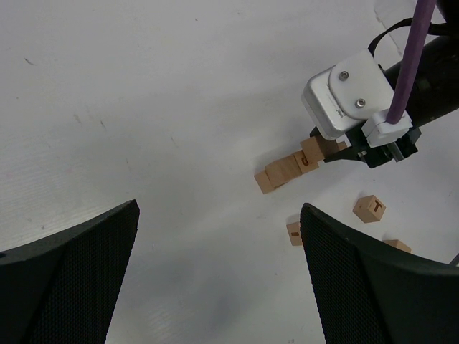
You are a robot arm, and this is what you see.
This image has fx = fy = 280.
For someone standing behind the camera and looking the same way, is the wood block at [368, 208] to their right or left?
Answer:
right
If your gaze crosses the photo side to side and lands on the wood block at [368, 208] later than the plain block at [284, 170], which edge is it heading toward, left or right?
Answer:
right
